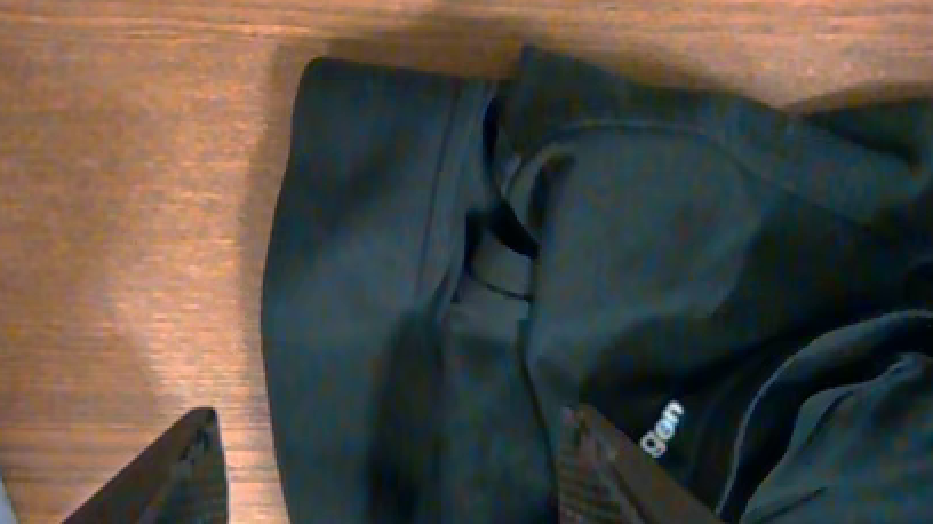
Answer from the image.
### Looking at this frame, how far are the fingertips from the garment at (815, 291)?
221 millimeters

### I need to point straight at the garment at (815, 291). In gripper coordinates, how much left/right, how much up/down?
right by 147 millimeters / down by 77 millimeters

